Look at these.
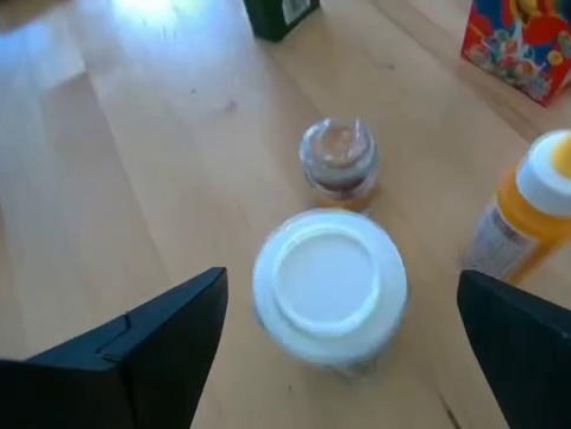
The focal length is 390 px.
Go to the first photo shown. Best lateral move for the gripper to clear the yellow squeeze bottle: left.
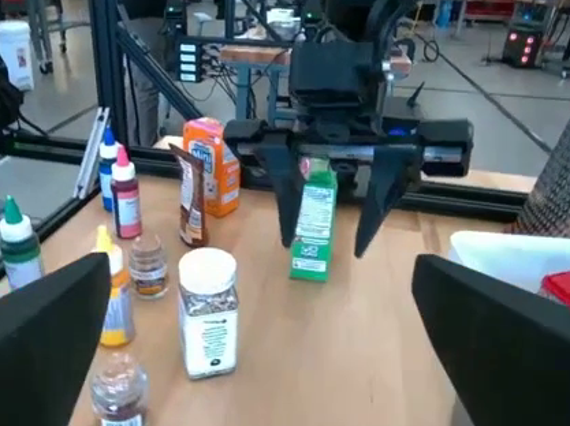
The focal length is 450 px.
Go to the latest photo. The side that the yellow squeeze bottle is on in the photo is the left.
